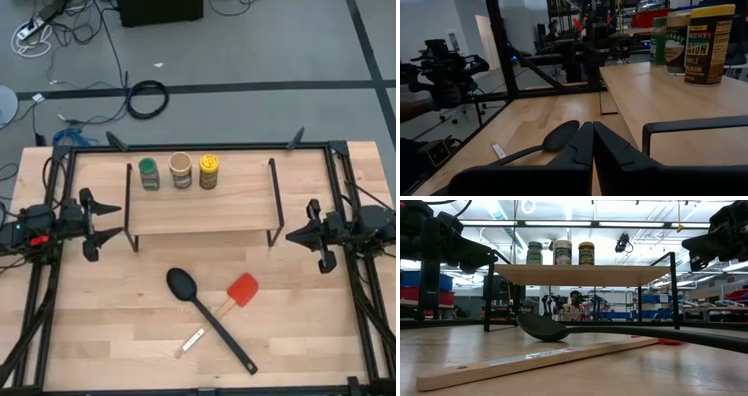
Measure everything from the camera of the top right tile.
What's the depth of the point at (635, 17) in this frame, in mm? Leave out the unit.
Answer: 2461
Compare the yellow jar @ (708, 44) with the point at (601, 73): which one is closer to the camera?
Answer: yellow jar @ (708, 44)
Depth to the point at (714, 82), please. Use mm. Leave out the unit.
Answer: 270
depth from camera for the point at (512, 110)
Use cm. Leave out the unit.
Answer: 67.4
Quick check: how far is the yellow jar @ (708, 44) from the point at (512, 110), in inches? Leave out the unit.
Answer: 24.2
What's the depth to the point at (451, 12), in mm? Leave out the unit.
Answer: 4484
